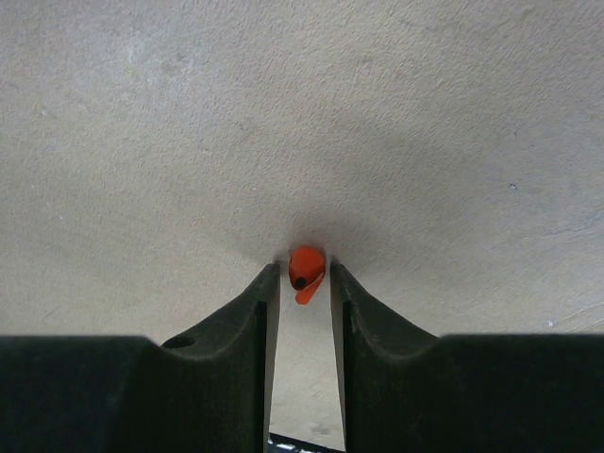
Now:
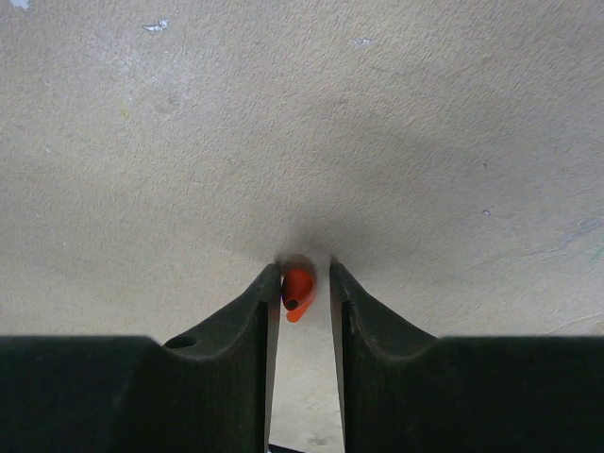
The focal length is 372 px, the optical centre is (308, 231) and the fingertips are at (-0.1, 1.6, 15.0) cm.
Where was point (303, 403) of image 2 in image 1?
[308, 390]
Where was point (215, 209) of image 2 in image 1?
[224, 181]
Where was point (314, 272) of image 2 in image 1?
[325, 252]
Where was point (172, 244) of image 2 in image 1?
[176, 219]
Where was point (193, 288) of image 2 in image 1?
[198, 267]
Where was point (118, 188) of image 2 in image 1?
[120, 156]
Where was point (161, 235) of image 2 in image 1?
[165, 209]
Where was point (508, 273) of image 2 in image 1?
[530, 253]
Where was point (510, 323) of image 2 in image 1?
[528, 307]
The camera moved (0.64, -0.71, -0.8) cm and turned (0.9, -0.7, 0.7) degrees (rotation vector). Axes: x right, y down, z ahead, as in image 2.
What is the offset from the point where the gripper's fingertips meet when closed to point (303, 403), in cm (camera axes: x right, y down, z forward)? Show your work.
Match in image 1: (308, 390)
Lens distortion: small, but there's too little parallax to triangulate reliably
Estimated depth ~ 22.2 cm
Right of the camera = (x - centre x) * depth / focal length = (303 - 308) * 22.2 / 372 = -0.3 cm
Down from the camera = (y - centre y) * depth / focal length = (403 - 231) * 22.2 / 372 = 10.3 cm
Offset = (right, down, depth) - fingertips = (-0.3, 10.3, 22.2) - (-0.1, 1.6, 15.0) = (-0.2, 8.7, 7.2) cm
Between the fingers? no
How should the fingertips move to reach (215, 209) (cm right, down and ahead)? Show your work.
Match in image 1: (224, 181)
Lens distortion: small
With the camera's turn undone = (224, 181) rotated by (-0.9, 0.7, -0.7) degrees = (228, 188)
Parallax in y = 188 - 209 = -21 px
Pixels from centre = 188 - 231 = -43 px
Depth = (focal length * move down - pixels from centre * move ahead) / parallax = (372 * (-0.71) - (-43) * (-0.8)) / (-21) = (-264.12 - 34.4) / (-21) = -298.52 / (-21) = 14.2 cm
Right of the camera = (x - centre x) * depth / focal length = (215 - 308) * 14.2 / 372 = -3.5 cm
Down from the camera = (y - centre y) * depth / focal length = (209 - 231) * 14.2 / 372 = -0.8 cm
Offset = (right, down, depth) - fingertips = (-3.5, -0.8, 14.2) - (-0.1, 1.6, 15.0) = (-3.4, -2.4, -0.8) cm
Between the fingers? no
